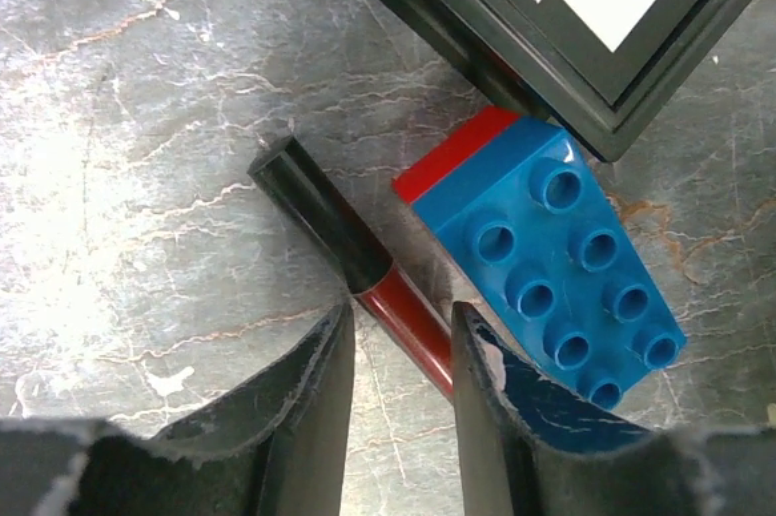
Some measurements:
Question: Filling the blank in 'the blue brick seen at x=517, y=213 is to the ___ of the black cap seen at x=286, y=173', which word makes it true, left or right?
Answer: right

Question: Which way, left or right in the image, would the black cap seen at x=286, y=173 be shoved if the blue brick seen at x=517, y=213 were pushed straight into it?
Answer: left

